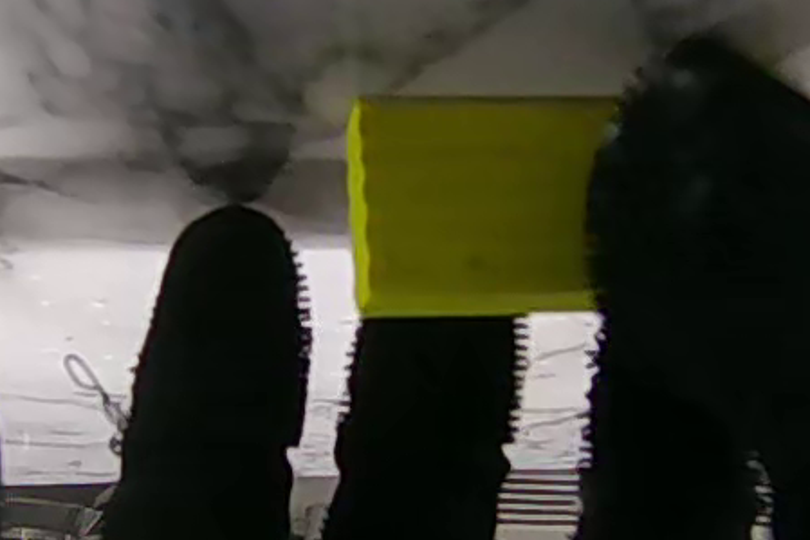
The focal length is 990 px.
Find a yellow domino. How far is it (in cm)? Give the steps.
Location: (464, 161)
Edges: (482, 98), (482, 315)
Apparent size = 315 - 98 = 217 px
Real size ≈ 2.0 cm
Depth = focal length × real size / apparent size = 990 × 2.0 / 217 = 9.1 cm
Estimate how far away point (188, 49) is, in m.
0.082
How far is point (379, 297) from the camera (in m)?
0.093
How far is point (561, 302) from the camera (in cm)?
9.5
